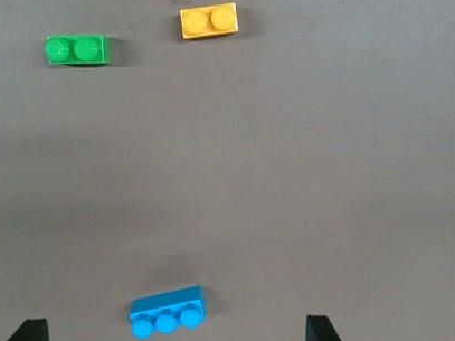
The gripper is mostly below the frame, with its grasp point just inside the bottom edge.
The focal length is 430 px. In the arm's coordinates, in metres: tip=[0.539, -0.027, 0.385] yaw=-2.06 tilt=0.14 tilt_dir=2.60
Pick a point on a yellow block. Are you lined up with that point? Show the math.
Yellow block: at (207, 21)
Spot straight below the gripper: (200, 140)
Error right in the image ~ 0.013 m
Error up in the image ~ 0.140 m
Image right, in the arm's axes = (cos(yaw), sin(yaw)) = (cos(-2.06), sin(-2.06)) = (-0.470, -0.883)
Image up, in the arm's axes = (-sin(yaw), cos(yaw)) = (0.883, -0.470)
Move = error right * image right + error up * image up = 0.013 * (-0.470, -0.883) + 0.140 * (0.883, -0.470) = (0.118, -0.077) m
New position = tip + move = (0.539, -0.027) + (0.118, -0.077) = (0.657, -0.104) m
Length of the move = sqrt(0.118**2 + (-0.077)**2) = 0.141 m
Lined up (within 0.02 m)? 0.141 >= 0.02, so no
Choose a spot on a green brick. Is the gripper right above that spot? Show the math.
Green brick: at (63, 49)
Spot straight below the gripper: (200, 140)
Error right in the image ~ -0.147 m
Error up in the image ~ 0.113 m
Image right, in the arm's axes = (cos(yaw), sin(yaw)) = (cos(-2.06), sin(-2.06)) = (-0.470, -0.883)
Image up, in the arm's axes = (-sin(yaw), cos(yaw)) = (0.883, -0.470)
Move = error right * image right + error up * image up = -0.147 * (-0.470, -0.883) + 0.113 * (0.883, -0.470) = (0.169, 0.077) m
New position = tip + move = (0.539, -0.027) + (0.169, 0.077) = (0.708, 0.050) m
Length of the move = sqrt(0.169**2 + 0.077**2) = 0.186 m
Lined up (within 0.02 m)? 0.186 >= 0.02, so no
